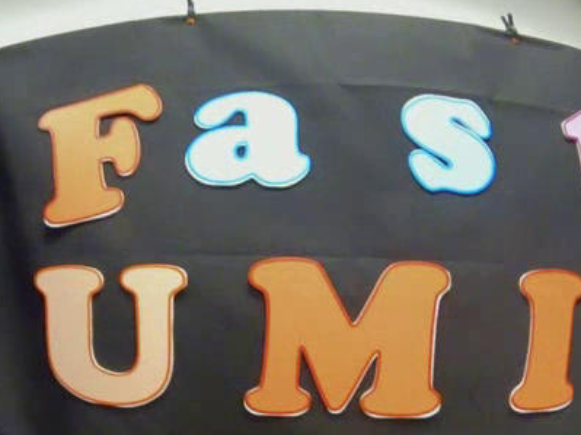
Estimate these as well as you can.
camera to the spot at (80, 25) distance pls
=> Maybe 0.977 m.
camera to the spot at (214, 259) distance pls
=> Maybe 0.798 m.
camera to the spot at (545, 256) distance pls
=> Maybe 0.822 m.
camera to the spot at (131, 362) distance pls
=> Maybe 0.758 m.
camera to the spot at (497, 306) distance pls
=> Maybe 0.791 m.
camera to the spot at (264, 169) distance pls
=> Maybe 0.852 m.
